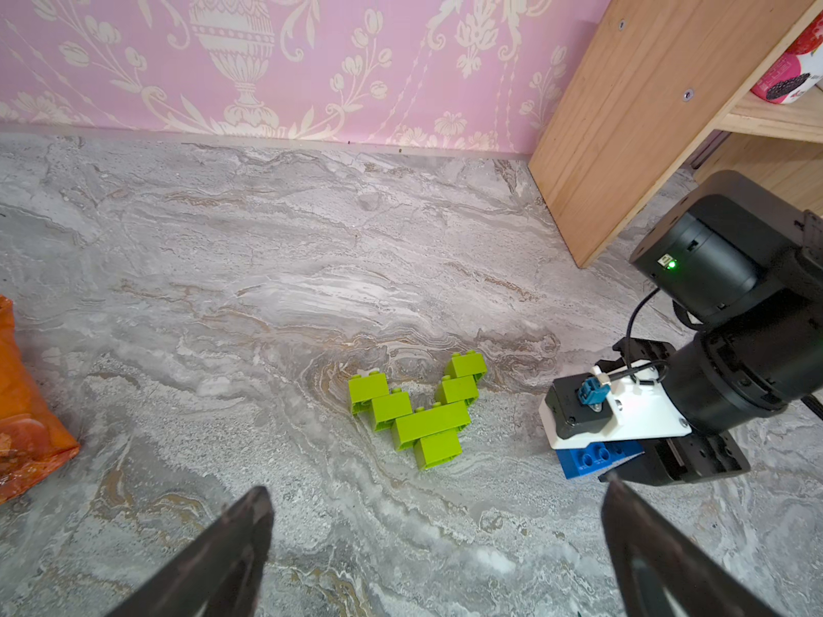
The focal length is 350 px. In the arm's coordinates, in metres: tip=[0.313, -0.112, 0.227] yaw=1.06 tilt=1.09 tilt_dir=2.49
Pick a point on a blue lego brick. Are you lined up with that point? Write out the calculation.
Blue lego brick: pixel (588, 459)
Going straight down, the gripper lands at: (368, 535)
Gap right in the picture ≈ 0.163 m
Gap up in the picture ≈ 0.048 m
Picture right, in the arm's axes = (cos(yaw), sin(yaw)) = (cos(1.06), sin(1.06)) = (0.489, 0.872)
Picture up, in the arm's axes = (-sin(yaw), cos(yaw)) = (-0.872, 0.489)
Move = gap right × picture right + gap up × picture up = 0.163 × (0.489, 0.872) + 0.048 × (-0.872, 0.489) = (0.038, 0.166) m
Goal = tip + move = (0.313, -0.112) + (0.038, 0.166) = (0.351, 0.054) m
Length of the move = √(0.038² + 0.166²) = 0.170 m
Lined up (within 0.02 m)? 0.170 ≥ 0.02, so no
